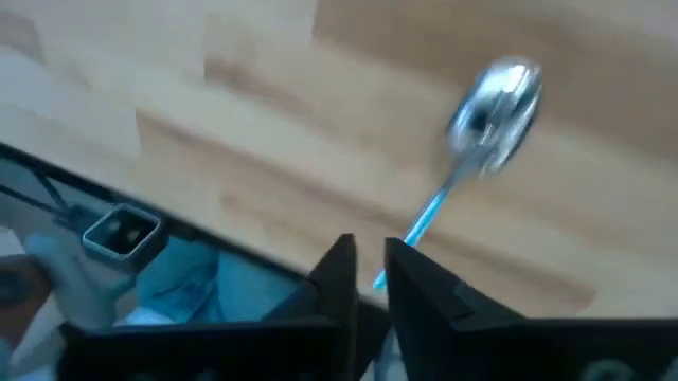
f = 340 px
How long is a straight line from the fingertips to the spoon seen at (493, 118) (centimeters)? Leave out the unit.
10.1

